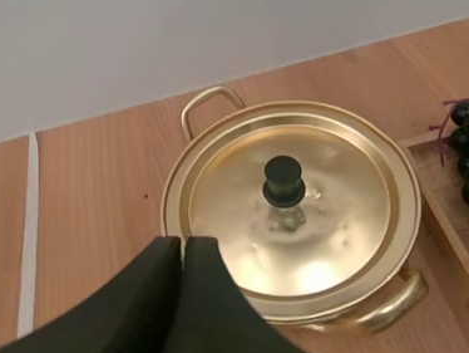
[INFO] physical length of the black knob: 34 mm
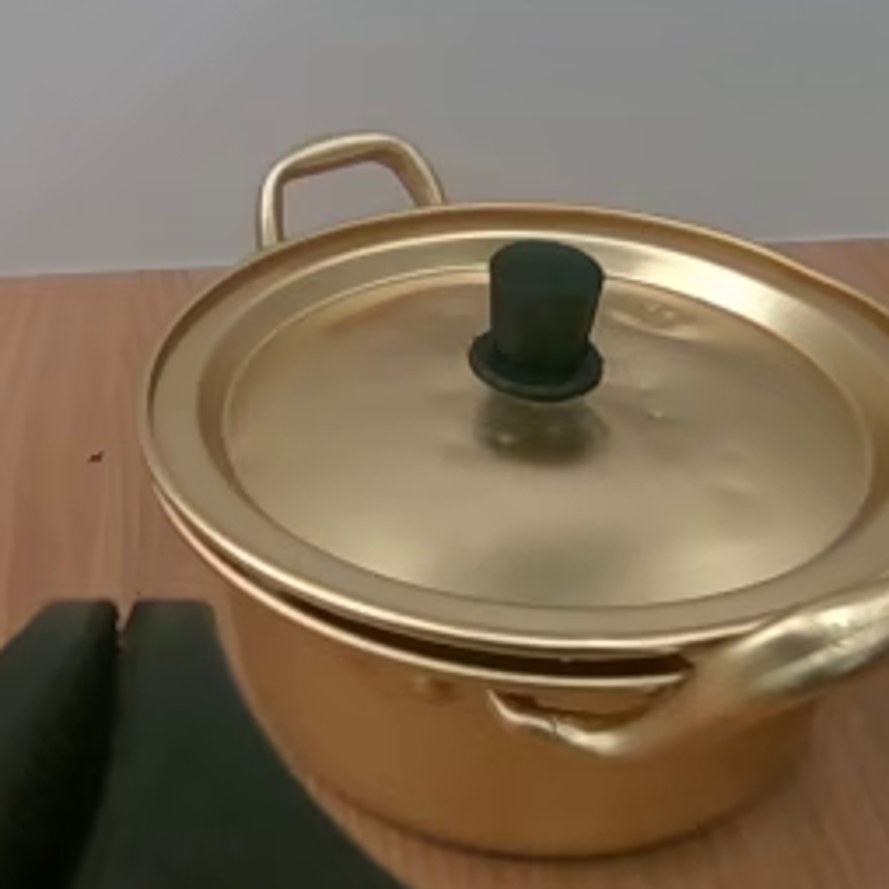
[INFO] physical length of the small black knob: 32 mm
